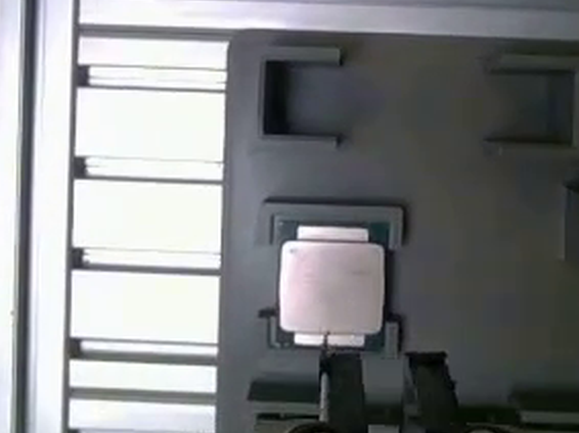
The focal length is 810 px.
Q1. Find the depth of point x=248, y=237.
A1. That's 0.343m.

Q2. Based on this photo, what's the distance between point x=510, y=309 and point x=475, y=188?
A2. Best guess: 0.053m.

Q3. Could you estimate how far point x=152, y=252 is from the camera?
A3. The camera is 0.356m from point x=152, y=252.

